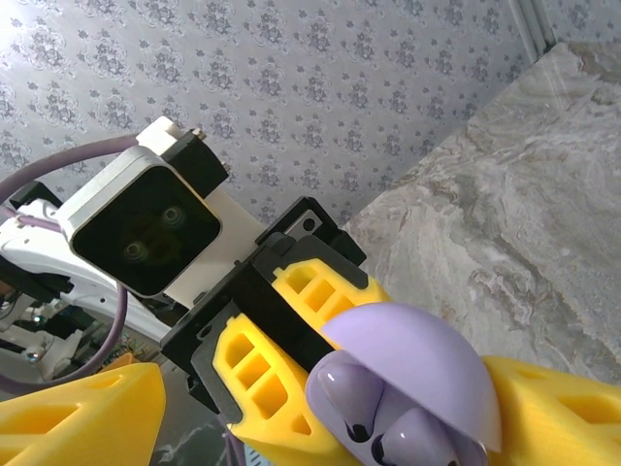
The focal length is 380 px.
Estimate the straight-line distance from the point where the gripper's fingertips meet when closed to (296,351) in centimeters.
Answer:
7.2

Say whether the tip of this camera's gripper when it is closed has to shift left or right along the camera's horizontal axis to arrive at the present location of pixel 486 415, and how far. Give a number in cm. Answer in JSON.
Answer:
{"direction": "right", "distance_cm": 3.3}

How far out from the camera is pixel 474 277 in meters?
0.50

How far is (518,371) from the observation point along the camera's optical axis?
8.1 centimetres

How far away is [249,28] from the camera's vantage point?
632 millimetres

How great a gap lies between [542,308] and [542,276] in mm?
43

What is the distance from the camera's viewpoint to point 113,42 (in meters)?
0.59

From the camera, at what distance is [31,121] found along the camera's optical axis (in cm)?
60.7

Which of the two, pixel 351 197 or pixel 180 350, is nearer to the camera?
pixel 180 350

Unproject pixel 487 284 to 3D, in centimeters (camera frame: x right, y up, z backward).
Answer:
(22.3, -6.5, -47.9)

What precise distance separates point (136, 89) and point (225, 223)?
1.894 ft

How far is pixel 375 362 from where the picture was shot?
0.271 ft

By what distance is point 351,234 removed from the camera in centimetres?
73.4

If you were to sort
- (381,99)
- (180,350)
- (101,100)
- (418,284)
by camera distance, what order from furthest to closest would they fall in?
(381,99), (101,100), (418,284), (180,350)

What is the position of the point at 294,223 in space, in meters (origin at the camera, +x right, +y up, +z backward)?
(-0.008, 0.005, -0.179)

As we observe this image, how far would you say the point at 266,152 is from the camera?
73.4 centimetres

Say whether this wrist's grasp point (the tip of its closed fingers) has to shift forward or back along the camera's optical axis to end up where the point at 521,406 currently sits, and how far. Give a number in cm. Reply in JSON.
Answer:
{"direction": "back", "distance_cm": 2.1}

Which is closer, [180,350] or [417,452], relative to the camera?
[417,452]

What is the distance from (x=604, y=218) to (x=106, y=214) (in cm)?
51.8

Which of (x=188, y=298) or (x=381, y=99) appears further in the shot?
(x=381, y=99)

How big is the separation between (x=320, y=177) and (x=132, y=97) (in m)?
0.37

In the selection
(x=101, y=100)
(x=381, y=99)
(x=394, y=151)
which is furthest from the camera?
(x=394, y=151)

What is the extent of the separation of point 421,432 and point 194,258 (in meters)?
0.10

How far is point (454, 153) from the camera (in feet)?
2.27

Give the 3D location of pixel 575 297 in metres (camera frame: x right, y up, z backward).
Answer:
(0.284, -0.069, -0.403)

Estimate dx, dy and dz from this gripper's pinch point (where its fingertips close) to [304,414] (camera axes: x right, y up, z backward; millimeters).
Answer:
(-3, -15, -13)

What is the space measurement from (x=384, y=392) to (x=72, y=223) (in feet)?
0.35
